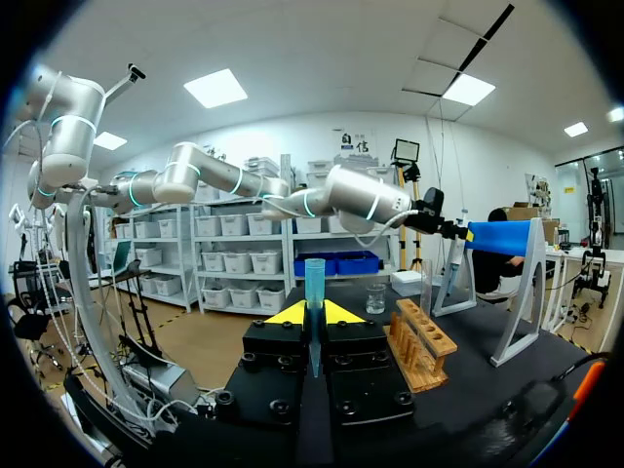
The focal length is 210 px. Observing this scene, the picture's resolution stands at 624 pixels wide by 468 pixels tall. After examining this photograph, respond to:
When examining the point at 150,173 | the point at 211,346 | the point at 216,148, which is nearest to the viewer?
the point at 150,173

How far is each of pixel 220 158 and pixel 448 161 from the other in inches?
131.95

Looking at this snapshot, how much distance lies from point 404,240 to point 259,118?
2.57 metres

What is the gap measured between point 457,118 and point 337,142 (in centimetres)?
206.3

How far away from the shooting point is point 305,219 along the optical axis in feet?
6.89

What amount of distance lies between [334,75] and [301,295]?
2.22m

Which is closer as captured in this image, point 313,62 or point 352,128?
point 313,62

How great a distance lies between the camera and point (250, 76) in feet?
5.61

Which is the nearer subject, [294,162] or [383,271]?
[383,271]

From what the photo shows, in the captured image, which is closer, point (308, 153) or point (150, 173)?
point (150, 173)

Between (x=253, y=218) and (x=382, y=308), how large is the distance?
5.859 feet

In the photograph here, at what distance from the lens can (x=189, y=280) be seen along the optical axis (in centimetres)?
232.3

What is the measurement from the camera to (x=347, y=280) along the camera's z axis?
227.4cm

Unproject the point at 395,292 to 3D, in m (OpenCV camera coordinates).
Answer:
(0.314, 0.254, 0.747)

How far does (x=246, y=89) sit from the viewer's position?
1935 millimetres

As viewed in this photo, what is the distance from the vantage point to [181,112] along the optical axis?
6.826 ft

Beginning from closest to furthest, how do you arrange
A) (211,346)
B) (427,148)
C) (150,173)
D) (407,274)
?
(150,173) → (407,274) → (211,346) → (427,148)

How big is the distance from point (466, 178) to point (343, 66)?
234.6cm

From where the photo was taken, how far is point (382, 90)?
6.657 feet

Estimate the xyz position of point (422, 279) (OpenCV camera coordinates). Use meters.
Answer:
(0.189, 0.091, 0.322)

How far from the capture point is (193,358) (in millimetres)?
1222

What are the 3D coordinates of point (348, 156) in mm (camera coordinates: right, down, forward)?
(424, -937, 2570)

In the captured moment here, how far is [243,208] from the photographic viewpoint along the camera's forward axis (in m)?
2.58
